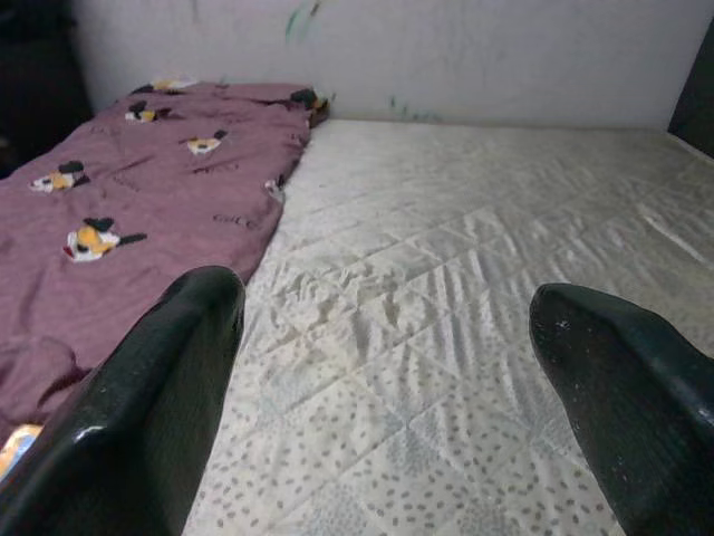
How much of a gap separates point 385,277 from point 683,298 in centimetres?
46.3

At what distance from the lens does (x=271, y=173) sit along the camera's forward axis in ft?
3.188

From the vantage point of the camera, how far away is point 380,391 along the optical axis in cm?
54.0

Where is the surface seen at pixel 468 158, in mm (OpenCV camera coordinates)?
(275, -284, 1159)

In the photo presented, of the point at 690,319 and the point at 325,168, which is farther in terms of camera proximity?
the point at 325,168

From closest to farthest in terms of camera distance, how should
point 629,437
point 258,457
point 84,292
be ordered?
1. point 629,437
2. point 258,457
3. point 84,292

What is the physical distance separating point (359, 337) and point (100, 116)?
1.060m

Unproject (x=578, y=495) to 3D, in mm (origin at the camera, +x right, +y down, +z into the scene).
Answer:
(211, 218, 439)

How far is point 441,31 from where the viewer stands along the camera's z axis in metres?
1.266

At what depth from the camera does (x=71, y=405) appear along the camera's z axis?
59 millimetres

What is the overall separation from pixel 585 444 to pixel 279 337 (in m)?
0.552

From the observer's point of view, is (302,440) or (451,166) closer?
(302,440)

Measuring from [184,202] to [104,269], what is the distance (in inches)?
8.79

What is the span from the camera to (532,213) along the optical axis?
3.000 ft

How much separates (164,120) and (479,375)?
1071 mm

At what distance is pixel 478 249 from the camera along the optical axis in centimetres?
80.1

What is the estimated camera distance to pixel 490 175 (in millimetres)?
1068

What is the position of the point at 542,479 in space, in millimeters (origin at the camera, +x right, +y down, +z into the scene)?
(182, 209, 451)

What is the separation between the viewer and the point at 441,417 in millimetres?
511

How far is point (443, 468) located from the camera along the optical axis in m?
0.460

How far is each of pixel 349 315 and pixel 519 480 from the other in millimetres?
301

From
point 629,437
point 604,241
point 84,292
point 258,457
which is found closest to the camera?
point 629,437

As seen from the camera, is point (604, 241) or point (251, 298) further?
point (604, 241)
